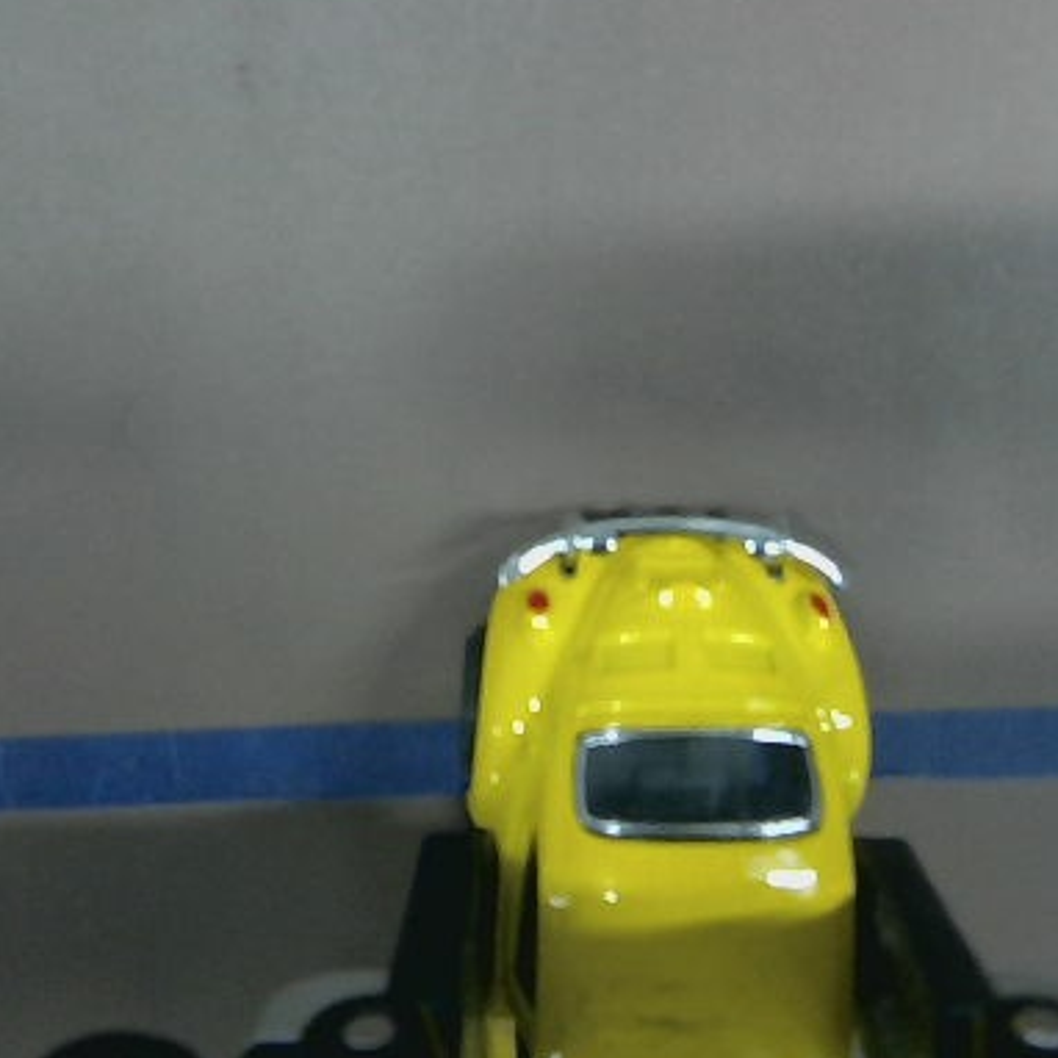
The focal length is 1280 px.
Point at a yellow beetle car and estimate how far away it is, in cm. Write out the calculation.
Position in the image: (668, 779)
Endpoints: (468, 810), (851, 817)
Span in pixels = √((851 − 468)² + (817 − 810)²) = 383 px
Actual span ≈ 4.2 cm
Depth = focal length × actual span / span in pixels = 1280 × 4.2 / 383 = 14.0 cm
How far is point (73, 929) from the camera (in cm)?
17.5
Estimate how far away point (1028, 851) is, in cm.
18.2
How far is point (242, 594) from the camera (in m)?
0.17
